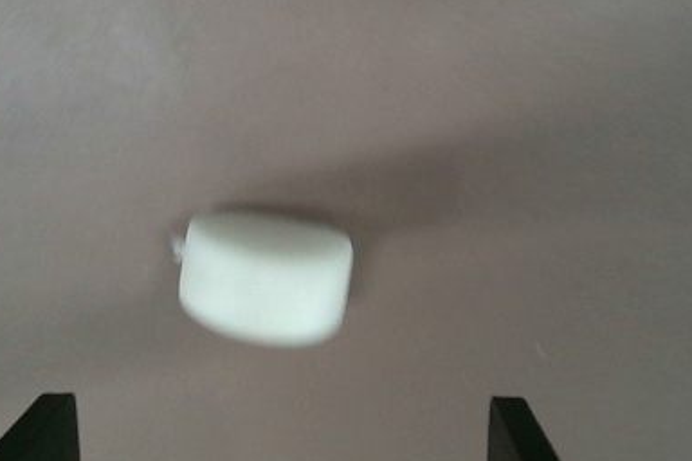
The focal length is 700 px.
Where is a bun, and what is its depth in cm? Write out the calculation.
Location: (267, 274)
Opposite edges: (175, 262), (347, 290)
Span in the image = √((347 - 175)² + (290 - 262)²) = 174 px
Actual span ≈ 6.5 cm
Depth = focal length × actual span / span in the image = 700 × 6.5 / 174 = 26.1 cm
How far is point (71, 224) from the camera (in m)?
0.278
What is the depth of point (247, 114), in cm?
26.8
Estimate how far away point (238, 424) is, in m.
0.300
